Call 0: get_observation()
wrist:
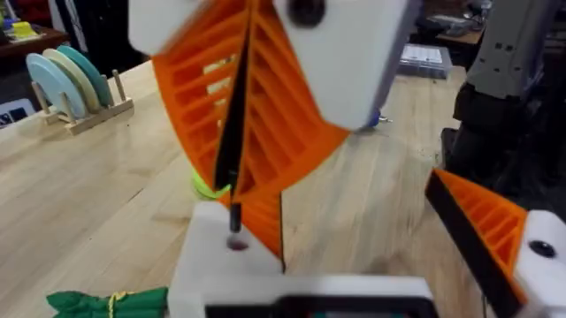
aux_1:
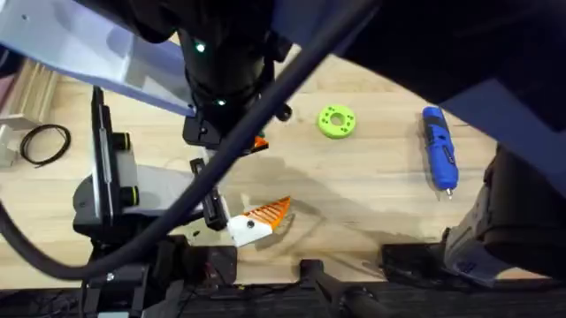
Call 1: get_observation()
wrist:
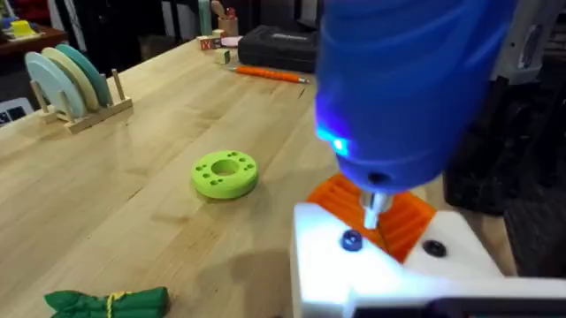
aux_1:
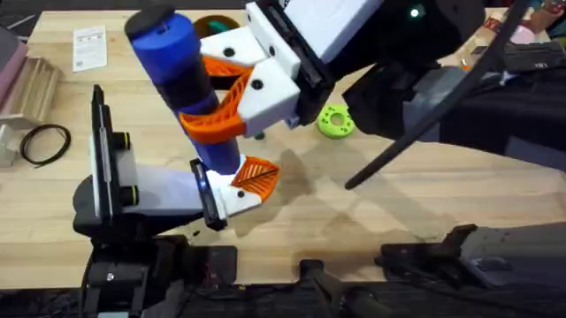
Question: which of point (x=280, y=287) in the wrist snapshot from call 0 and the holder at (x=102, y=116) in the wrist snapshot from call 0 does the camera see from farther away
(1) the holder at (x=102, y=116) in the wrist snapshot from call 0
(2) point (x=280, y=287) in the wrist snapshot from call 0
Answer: 1

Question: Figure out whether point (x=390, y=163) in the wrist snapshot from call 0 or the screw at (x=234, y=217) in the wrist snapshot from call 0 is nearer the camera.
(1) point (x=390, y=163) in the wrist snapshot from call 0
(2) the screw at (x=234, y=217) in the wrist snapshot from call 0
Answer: 2

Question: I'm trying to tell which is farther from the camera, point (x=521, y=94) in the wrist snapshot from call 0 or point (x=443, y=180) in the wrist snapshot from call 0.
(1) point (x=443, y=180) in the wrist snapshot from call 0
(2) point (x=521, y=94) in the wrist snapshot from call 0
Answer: 2

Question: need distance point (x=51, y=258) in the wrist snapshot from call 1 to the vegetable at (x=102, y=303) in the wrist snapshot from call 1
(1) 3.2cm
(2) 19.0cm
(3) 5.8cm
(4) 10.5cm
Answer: 4

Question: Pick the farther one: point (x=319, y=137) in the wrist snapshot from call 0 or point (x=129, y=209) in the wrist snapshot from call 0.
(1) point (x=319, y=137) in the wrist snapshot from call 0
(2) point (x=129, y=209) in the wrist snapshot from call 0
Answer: 2

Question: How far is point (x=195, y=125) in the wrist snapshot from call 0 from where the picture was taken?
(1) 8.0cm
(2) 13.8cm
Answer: 2

